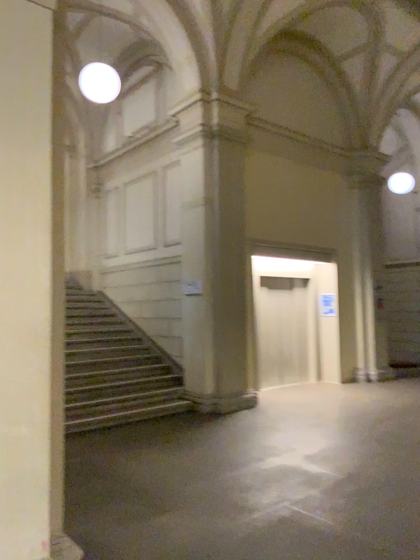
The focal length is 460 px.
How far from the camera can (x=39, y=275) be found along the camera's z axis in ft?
7.73

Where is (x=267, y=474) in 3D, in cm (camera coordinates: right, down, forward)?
(50, 175, 413)

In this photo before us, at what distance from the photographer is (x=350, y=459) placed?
177 inches

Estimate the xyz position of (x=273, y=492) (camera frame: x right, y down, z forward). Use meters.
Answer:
(0.51, 1.73, 3.76)

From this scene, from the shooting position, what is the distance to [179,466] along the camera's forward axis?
171 inches

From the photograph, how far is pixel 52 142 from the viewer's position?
2.44m

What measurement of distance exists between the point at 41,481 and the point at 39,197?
1.43 metres

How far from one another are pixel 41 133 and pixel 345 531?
10.2 feet

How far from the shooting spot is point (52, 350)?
2.37m

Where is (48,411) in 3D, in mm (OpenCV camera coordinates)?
(-819, 668, 2334)

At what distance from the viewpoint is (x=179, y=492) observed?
3756mm

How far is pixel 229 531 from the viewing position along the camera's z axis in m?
3.09

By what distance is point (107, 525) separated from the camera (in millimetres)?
3203

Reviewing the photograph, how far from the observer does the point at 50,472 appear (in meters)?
2.35

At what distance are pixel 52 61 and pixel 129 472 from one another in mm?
3380
